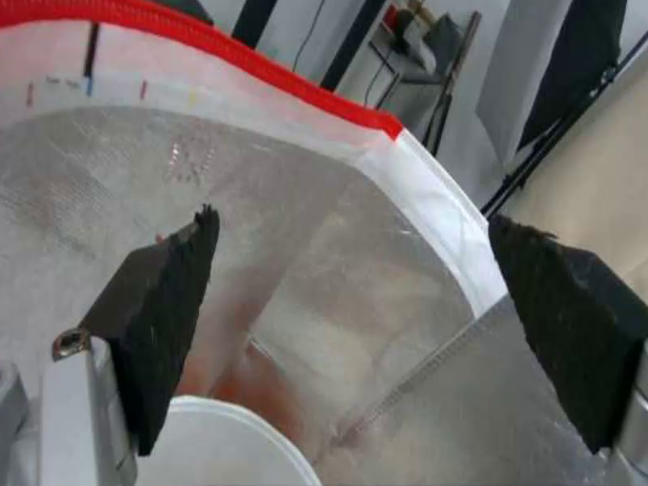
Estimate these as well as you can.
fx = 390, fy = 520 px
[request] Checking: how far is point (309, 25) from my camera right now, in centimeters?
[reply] Point (309, 25) sits about 109.6 centimeters away.
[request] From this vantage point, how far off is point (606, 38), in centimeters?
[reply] Approximately 132.1 centimeters.
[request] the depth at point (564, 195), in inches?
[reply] Looks like 29.3 inches.
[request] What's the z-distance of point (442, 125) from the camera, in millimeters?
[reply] The camera is 2365 millimeters from point (442, 125).
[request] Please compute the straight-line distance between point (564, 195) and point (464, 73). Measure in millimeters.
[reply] Roughly 1827 millimeters in a straight line.
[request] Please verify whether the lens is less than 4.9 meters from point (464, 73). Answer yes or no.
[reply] Yes.
